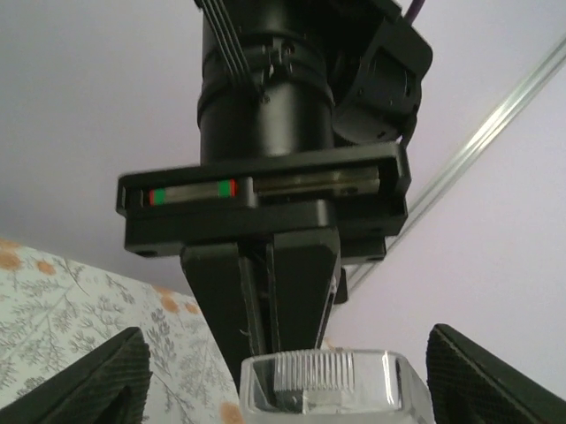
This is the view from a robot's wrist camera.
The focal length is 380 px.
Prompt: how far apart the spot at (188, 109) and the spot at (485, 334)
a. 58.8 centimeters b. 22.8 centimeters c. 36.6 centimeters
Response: a

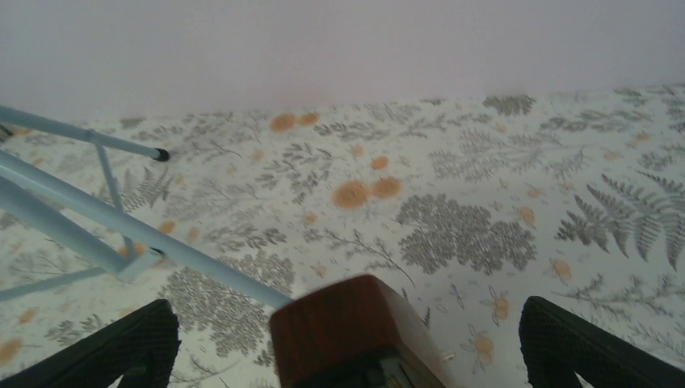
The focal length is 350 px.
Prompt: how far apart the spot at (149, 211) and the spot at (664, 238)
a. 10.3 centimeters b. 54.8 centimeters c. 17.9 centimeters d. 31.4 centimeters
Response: b

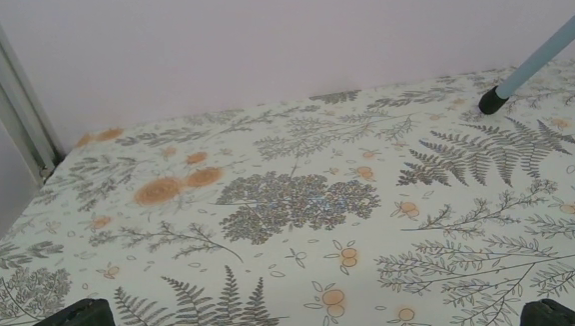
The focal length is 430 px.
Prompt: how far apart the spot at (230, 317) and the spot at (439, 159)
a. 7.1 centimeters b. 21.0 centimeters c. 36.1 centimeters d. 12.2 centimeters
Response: b

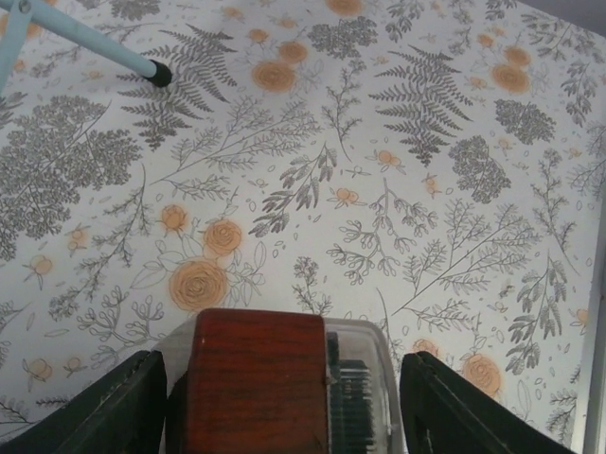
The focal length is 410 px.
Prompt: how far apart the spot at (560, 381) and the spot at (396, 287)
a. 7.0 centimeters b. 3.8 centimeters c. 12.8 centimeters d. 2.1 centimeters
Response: c

